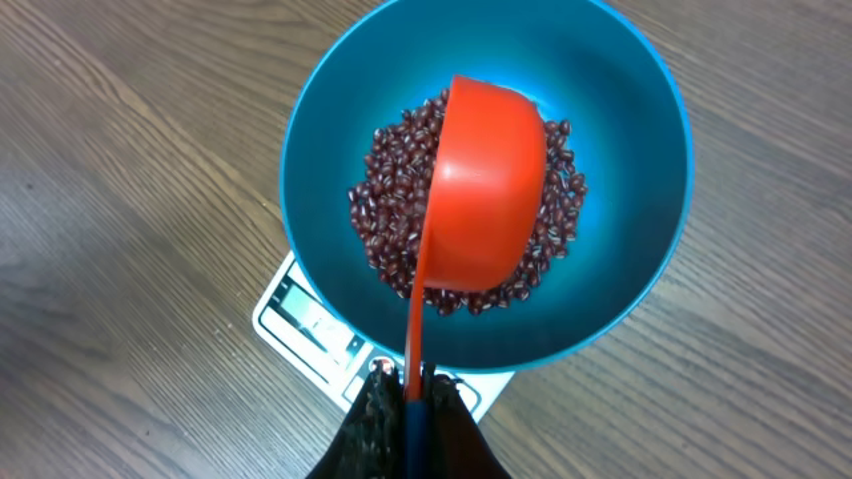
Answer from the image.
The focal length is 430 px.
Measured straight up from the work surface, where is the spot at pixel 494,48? 6.5 cm.
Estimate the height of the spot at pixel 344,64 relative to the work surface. 9.4 cm.
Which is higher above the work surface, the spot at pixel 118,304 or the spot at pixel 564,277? The spot at pixel 564,277.
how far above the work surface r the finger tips 17.7 cm.
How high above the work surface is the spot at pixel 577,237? 4.3 cm.
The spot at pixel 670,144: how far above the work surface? 9.6 cm.
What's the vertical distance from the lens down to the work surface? 27.3 cm.
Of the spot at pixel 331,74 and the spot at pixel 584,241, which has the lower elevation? The spot at pixel 584,241.
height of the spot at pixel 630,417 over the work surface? 0.0 cm.
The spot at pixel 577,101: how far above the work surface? 5.4 cm.
